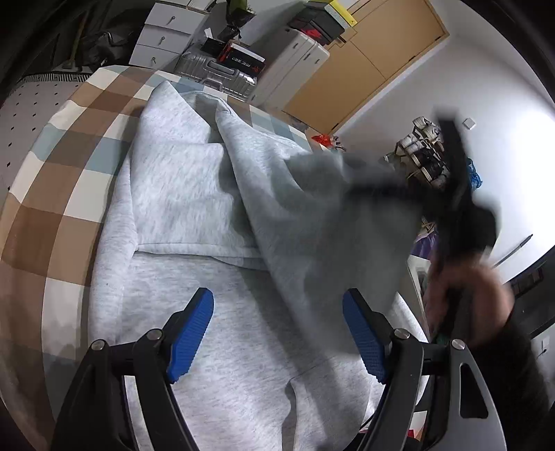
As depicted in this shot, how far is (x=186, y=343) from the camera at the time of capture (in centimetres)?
7.5

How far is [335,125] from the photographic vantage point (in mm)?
2092

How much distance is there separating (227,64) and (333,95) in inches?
52.89

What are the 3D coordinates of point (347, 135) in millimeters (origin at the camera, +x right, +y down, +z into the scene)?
(742, -1104, 2052)

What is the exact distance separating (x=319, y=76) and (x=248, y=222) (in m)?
1.969

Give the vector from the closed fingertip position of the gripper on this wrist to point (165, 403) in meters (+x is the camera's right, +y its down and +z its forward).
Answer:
(-0.032, 0.012, -0.090)

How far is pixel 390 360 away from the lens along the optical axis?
6.3cm

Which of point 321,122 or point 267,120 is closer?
point 267,120

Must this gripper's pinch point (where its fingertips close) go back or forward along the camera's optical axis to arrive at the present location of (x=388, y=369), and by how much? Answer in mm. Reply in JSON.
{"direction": "back", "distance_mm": 71}

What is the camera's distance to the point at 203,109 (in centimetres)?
27.1

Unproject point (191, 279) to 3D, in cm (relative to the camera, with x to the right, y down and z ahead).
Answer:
(-7.8, 3.7, 17.9)

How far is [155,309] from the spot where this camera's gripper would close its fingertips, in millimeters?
101

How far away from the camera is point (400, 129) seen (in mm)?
1541

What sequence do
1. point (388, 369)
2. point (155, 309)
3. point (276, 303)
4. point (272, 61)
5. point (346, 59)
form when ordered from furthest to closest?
point (346, 59) → point (272, 61) → point (276, 303) → point (155, 309) → point (388, 369)

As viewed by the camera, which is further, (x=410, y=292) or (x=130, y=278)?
(x=410, y=292)

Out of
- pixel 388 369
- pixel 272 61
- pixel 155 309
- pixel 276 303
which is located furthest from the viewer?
pixel 272 61

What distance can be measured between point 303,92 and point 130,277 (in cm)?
207.9

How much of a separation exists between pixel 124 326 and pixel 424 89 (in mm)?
2364

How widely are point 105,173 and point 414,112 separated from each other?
2.158 metres

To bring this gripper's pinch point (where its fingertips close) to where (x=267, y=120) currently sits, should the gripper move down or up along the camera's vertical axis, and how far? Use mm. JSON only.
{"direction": "up", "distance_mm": 327}

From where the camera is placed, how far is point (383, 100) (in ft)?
5.516

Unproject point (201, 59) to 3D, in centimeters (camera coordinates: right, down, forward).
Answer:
(-37.2, -86.2, 72.4)

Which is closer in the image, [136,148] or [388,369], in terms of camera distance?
[388,369]

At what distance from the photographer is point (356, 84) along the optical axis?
1620mm

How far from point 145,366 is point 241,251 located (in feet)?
0.531

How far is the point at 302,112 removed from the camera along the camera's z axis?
1.870 meters

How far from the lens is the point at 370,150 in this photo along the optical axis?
1808 millimetres
